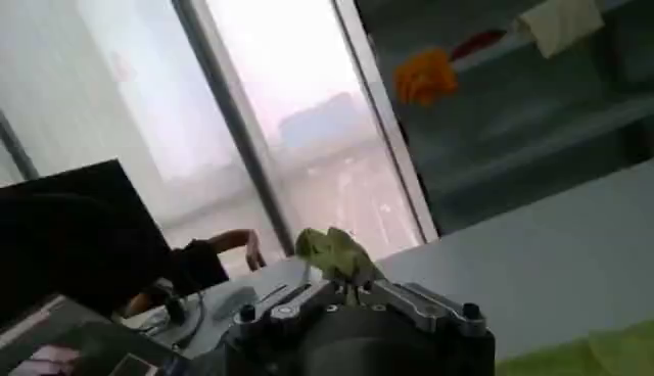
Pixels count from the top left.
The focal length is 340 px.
The camera's distance to point (19, 56) comes out to 1.77 m.
Depth-wise, point (446, 77) exceeds point (579, 317) by 0.73 m.
The range from the camera to point (519, 338) is 0.35 m.
Depth-wise, of point (600, 37) and point (63, 22), the nearer is point (600, 37).
